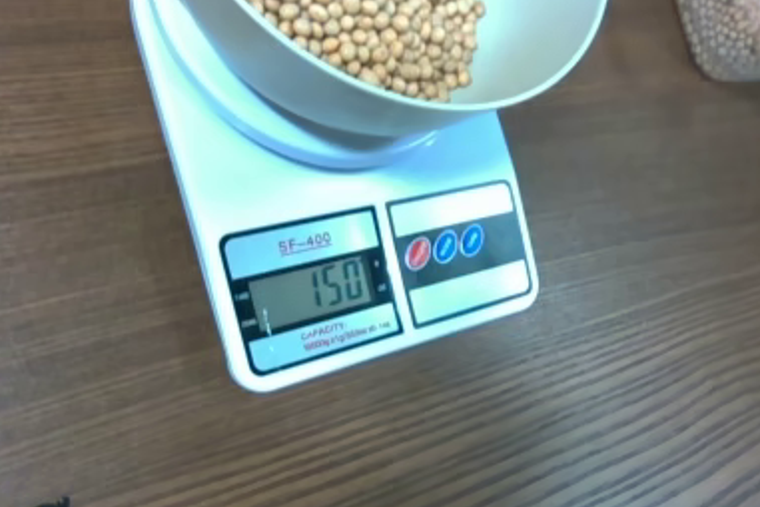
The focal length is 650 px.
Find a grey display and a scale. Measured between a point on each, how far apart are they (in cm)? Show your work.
Grey display: pixel (324, 290), depth ≈ 26.2 cm
Scale: pixel (364, 236), depth ≈ 27.0 cm
Gap in the image plane ≈ 2.8 cm
Depth gap = 27.0 - 26.2 = 0.8 cm
Total distance = √(gap in the image plane² + depth gap²) = √(2.8² + 0.8²) = 2.9 cm
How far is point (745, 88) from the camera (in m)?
0.429
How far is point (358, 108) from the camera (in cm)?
20.3
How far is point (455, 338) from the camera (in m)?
0.305
